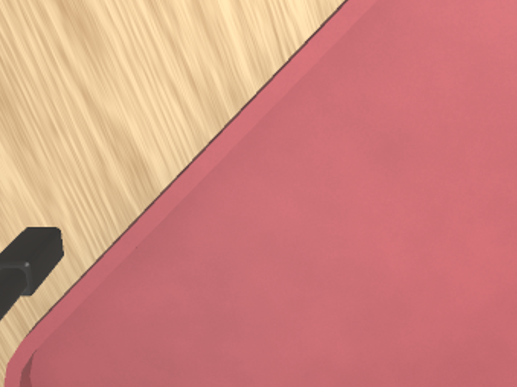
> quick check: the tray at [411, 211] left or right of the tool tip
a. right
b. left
a
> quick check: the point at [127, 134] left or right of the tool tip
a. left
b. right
a
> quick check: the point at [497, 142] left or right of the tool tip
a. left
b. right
b
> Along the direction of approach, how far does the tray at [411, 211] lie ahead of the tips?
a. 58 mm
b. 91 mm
b
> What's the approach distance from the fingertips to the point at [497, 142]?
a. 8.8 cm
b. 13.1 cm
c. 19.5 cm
a
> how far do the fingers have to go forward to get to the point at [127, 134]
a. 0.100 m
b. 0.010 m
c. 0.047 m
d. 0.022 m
a
